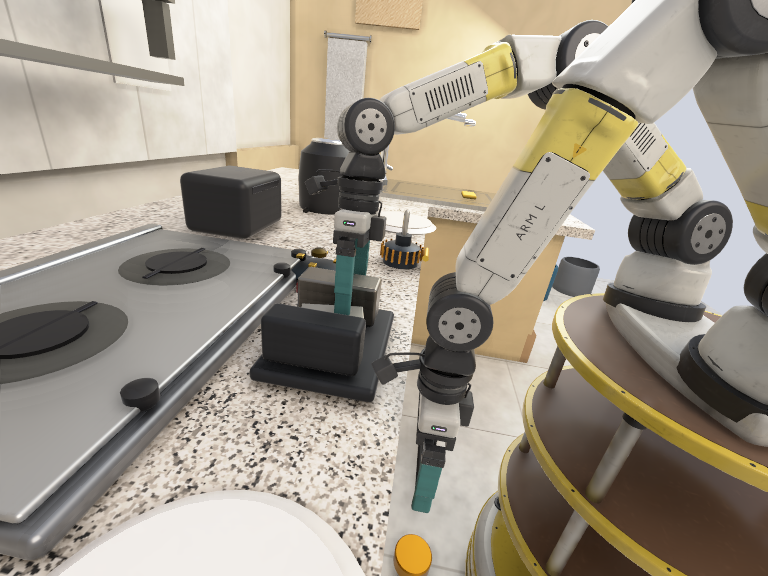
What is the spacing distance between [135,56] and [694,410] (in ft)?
6.89

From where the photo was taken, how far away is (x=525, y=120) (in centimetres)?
300.7

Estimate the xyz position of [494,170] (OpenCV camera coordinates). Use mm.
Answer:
(1014, -1078, 3203)

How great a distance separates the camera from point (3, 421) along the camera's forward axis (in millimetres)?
351

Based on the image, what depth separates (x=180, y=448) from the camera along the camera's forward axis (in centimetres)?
38.6

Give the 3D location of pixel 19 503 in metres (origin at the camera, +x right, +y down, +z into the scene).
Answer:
(-0.297, 0.176, 0.285)

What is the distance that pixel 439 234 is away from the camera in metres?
1.90

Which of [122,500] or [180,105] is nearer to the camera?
[122,500]

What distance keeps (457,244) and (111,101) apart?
1.65m

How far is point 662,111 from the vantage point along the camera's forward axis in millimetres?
280

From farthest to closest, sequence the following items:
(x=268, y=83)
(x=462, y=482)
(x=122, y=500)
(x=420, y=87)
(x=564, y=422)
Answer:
(x=268, y=83) > (x=462, y=482) > (x=564, y=422) > (x=420, y=87) > (x=122, y=500)

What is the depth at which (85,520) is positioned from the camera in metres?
0.31

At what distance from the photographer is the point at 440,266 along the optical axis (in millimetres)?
1969

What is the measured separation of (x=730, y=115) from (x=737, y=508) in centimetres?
70.4

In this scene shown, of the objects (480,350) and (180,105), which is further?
(480,350)

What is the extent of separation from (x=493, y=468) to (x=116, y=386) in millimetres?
1419

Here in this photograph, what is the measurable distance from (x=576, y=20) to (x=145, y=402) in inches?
142.76

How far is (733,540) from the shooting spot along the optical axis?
1.860 ft

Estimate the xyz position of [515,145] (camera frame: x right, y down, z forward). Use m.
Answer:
(1.167, -1.264, 3.096)

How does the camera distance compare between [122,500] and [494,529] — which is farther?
[494,529]

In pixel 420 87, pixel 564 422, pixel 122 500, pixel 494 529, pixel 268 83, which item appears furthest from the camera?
pixel 268 83

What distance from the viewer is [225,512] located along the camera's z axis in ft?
1.01

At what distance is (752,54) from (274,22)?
3.29 meters
